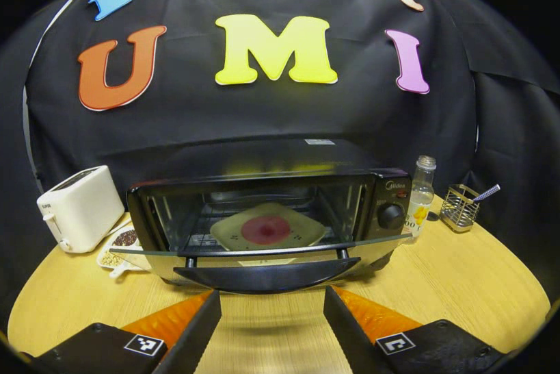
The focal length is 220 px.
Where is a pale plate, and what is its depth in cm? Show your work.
Location: (303, 227)
Edges: (210, 229), (320, 222)
Size in the image = √((320 − 210)² + (229 − 222)²) = 110 px
Actual size ≈ 17.2 cm
Depth = focal length × actual size ÷ size in the image = 220 × 17.2 ÷ 110 = 34.4 cm
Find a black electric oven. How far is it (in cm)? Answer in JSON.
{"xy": [386, 190], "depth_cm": 21.3}
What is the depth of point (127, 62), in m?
0.38
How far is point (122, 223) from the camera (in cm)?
43.1
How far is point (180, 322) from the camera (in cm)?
9.4
